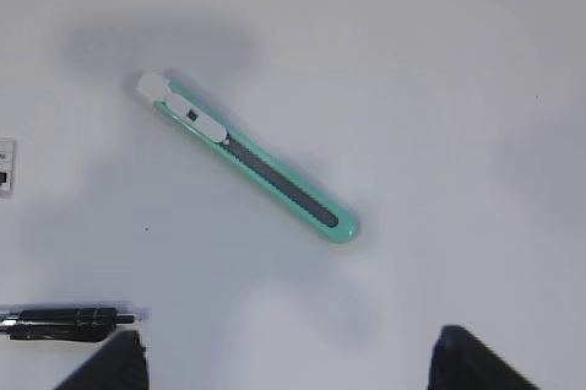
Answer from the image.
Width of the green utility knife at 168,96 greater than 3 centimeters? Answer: No
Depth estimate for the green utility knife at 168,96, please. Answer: 29.1 centimeters
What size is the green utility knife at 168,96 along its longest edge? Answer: 12.9 centimeters
